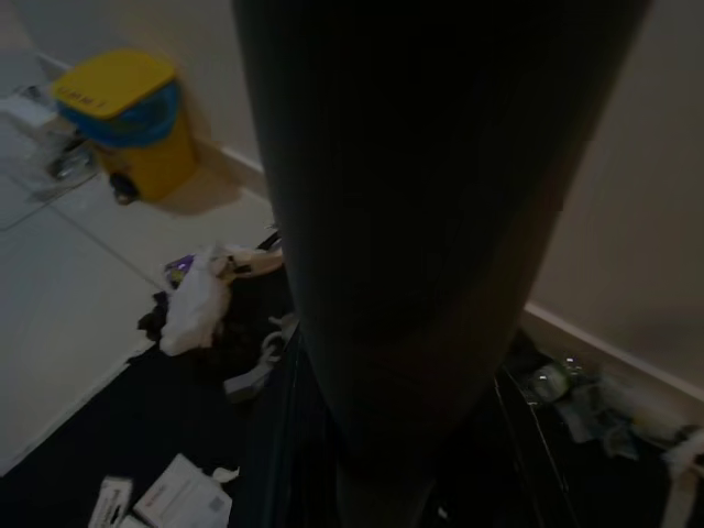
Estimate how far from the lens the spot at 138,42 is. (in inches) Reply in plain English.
That's 31.2in.
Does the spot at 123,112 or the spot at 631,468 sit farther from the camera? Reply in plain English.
The spot at 123,112 is further away.
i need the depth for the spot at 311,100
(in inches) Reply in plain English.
1.7in.
